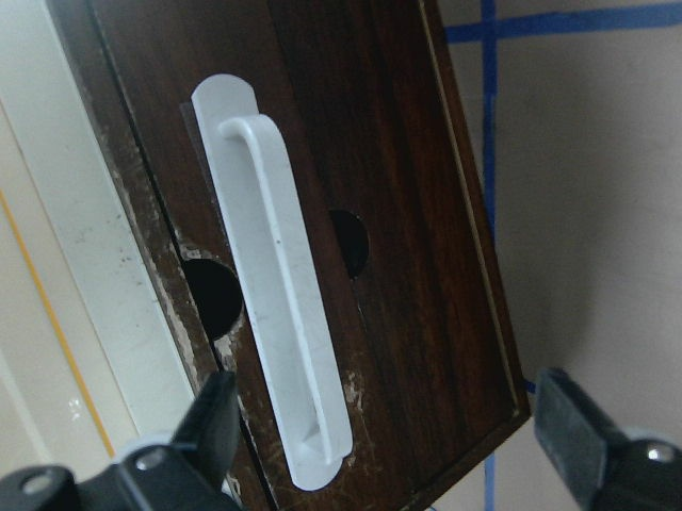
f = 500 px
Q1. TCP to the white handle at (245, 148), side/vertical/depth components?
A1. Left: 6.0 centimetres, up: 7.1 centimetres and forward: 7.8 centimetres

